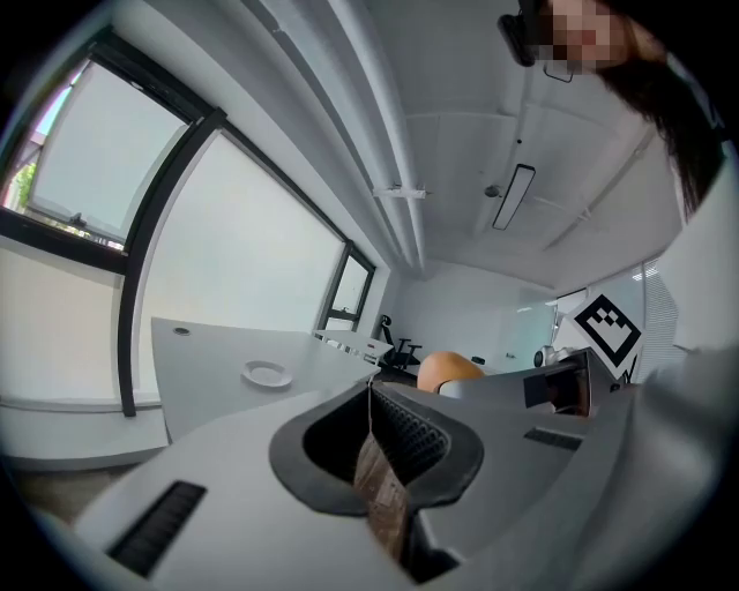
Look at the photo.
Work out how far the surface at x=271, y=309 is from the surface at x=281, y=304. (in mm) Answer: 99 mm
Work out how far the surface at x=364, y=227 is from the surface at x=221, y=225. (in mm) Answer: 1190 mm
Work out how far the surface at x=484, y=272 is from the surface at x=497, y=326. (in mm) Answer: 1040 mm
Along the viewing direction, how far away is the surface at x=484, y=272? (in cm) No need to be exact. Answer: 302 cm
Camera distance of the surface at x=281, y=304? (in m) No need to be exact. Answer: 1.36 m
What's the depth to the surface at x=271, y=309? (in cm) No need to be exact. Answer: 129 cm
